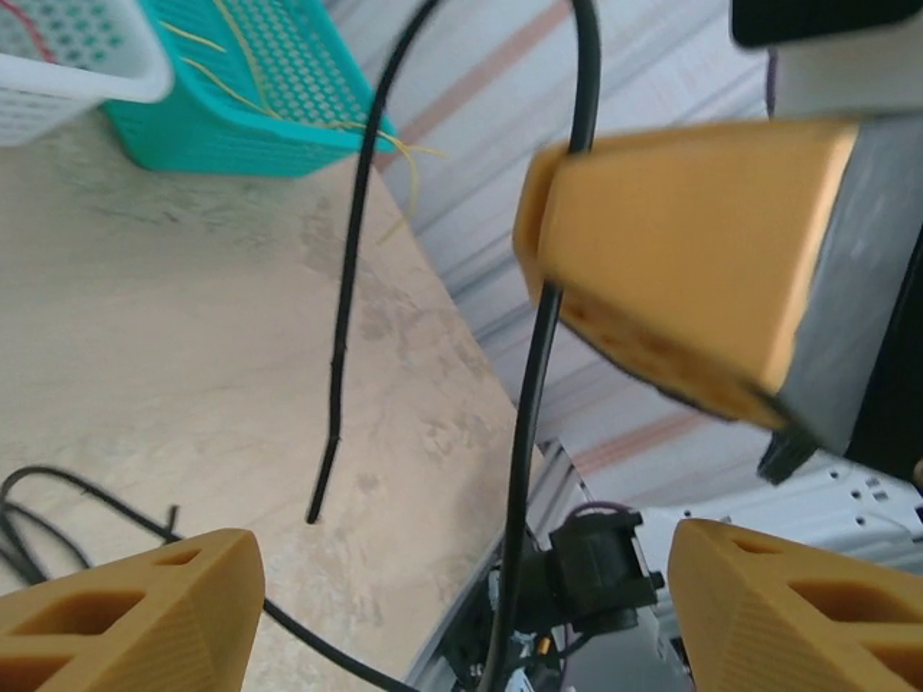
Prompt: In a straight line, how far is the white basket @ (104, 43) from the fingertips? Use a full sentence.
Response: From the end effector fingertips to the white basket @ (104, 43) it is 0.378 m.

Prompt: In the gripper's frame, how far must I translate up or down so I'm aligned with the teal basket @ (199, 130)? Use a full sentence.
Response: The gripper's vertical error to the teal basket @ (199, 130), expressed in its own frame, is 0.035 m up.

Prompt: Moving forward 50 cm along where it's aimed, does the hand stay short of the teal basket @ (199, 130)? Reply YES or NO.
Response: NO

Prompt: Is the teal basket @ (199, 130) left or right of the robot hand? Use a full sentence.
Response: To reach the teal basket @ (199, 130), the hand has to go left.

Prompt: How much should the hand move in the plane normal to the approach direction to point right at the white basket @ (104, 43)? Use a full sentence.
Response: To line the gripper up with the white basket @ (104, 43) in its own frame, it should move 0.211 m to the left and 0.086 m up.

